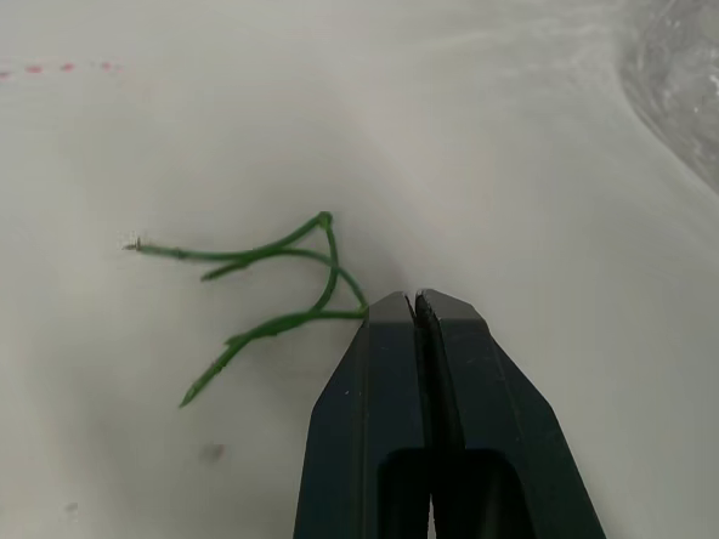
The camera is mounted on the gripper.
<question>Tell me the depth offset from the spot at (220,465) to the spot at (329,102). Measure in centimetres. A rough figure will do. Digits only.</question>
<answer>6</answer>
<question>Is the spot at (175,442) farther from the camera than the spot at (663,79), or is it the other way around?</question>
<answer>spot at (663,79)</answer>
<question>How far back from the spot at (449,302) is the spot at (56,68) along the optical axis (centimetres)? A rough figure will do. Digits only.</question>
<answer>5</answer>
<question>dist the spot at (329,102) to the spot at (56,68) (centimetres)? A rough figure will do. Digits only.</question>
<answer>8</answer>
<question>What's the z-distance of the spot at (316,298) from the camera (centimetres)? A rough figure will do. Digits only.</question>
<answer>13</answer>
